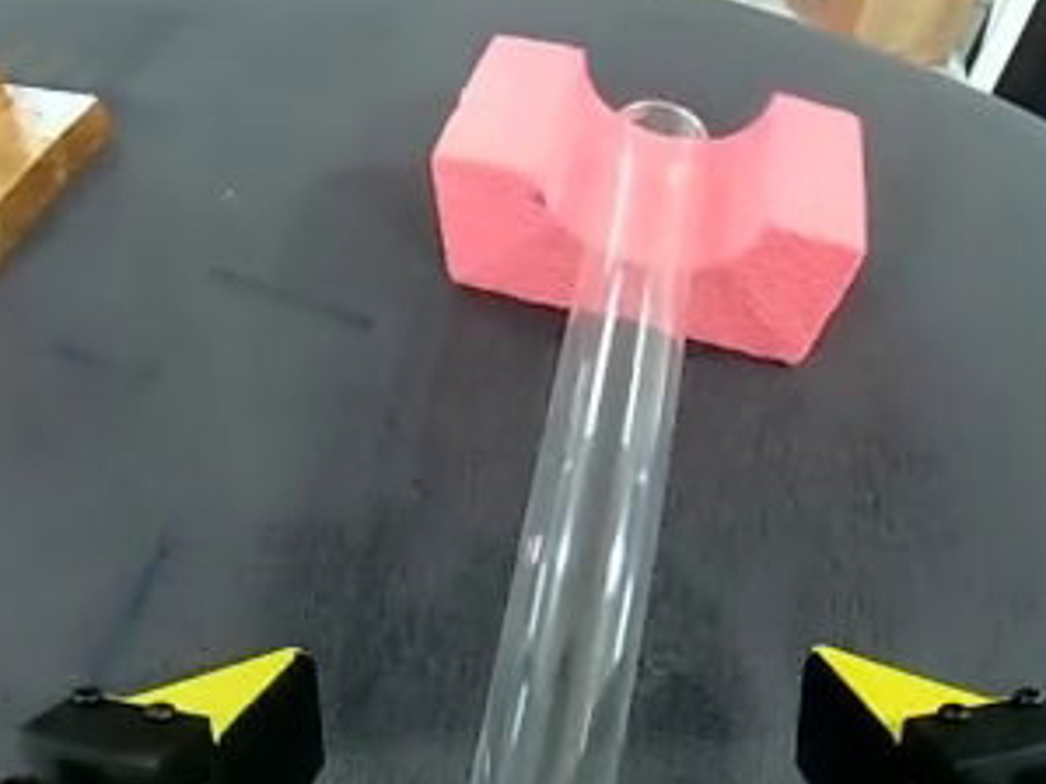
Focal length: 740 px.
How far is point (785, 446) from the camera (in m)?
0.150
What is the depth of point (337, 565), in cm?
12.8
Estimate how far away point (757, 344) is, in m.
0.156
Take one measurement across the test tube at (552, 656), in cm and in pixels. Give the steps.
True size ≈ 2.3 cm
Edge pixels: (498, 646), (636, 673)
Size in the image = √((636 - 498)² + (673 - 646)²) = 141 px
